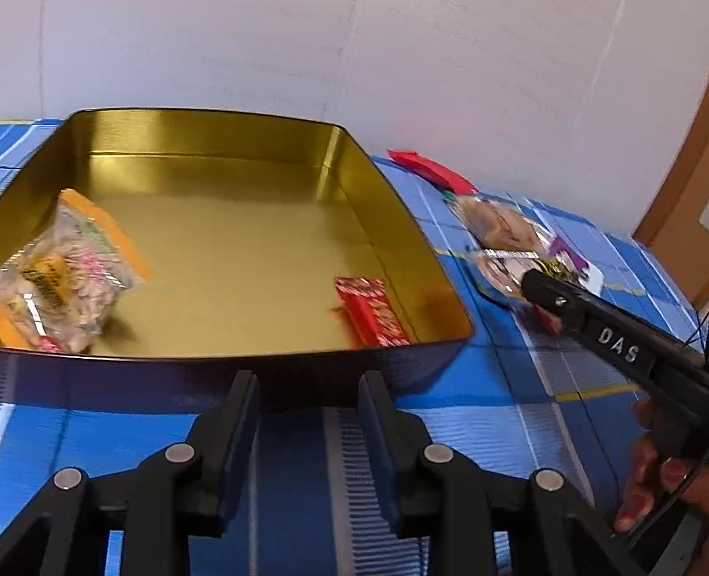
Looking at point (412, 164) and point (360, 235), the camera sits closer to point (360, 235).
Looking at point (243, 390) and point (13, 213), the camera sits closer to point (243, 390).
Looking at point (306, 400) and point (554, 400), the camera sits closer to point (306, 400).
